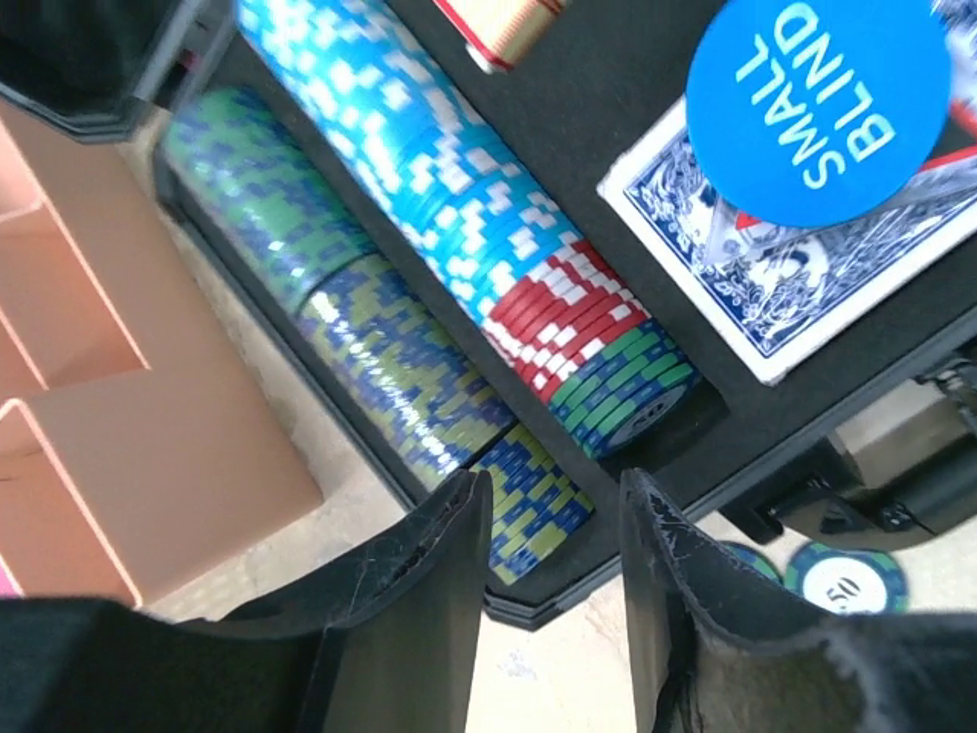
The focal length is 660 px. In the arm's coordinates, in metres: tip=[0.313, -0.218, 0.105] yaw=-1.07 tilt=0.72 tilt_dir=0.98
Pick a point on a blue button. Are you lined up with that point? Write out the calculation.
Blue button: pixel (819, 83)
Going straight down, the gripper lands at: (597, 447)
Offset right in the picture ≈ 0.051 m
Offset up in the picture ≈ 0.084 m
Picture right, in the arm's axes = (cos(yaw), sin(yaw)) = (cos(-1.07), sin(-1.07)) = (0.480, -0.877)
Picture up, in the arm's axes = (-sin(yaw), cos(yaw)) = (0.877, 0.480)
Move = offset right · picture right + offset up · picture up = 0.051 · (0.480, -0.877) + 0.084 · (0.877, 0.480) = (0.098, -0.004) m
Goal = tip + move = (0.313, -0.218) + (0.098, -0.004) = (0.411, -0.222) m
Distance to move = √(0.098² + (-0.004)²) = 0.098 m
Lined up (within 0.02 m)? 0.098 ≥ 0.02, so no
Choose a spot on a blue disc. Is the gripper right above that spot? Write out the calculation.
Blue disc: pixel (851, 581)
Going straight down, the gripper lands at: (597, 447)
Offset right in the picture ≈ 0.067 m
Offset up in the picture ≈ -0.058 m
Picture right, in the arm's axes = (cos(yaw), sin(yaw)) = (cos(-1.07), sin(-1.07)) = (0.480, -0.877)
Picture up, in the arm's axes = (-sin(yaw), cos(yaw)) = (0.877, 0.480)
Move = offset right · picture right + offset up · picture up = 0.067 · (0.480, -0.877) + (-0.058) · (0.877, 0.480) = (-0.019, -0.087) m
Goal = tip + move = (0.313, -0.218) + (-0.019, -0.087) = (0.294, -0.305) m
Distance to move = √((-0.019)² + (-0.087)²) = 0.089 m
Lined up (within 0.02 m)? 0.089 ≥ 0.02, so no
